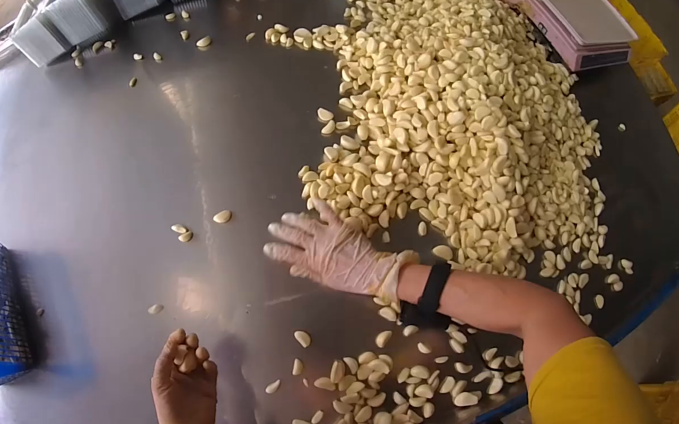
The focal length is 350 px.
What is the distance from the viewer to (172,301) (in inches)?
44.09

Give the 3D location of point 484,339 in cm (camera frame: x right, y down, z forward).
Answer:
(22.7, 20.1, 48.6)

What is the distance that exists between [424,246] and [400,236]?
0.041 meters

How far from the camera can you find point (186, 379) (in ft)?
1.171

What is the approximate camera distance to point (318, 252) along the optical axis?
47.2cm

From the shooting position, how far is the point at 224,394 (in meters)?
0.522

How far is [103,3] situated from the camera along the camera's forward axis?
583mm

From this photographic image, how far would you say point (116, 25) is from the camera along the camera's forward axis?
2.159 feet

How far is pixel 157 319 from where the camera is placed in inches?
39.95

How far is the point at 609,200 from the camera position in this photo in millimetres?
759

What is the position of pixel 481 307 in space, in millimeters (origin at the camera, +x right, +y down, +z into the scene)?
(166, 112, 371)

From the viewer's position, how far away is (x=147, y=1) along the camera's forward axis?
24.86 inches

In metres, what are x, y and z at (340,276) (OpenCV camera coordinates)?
(0.002, 0.087, 0.466)
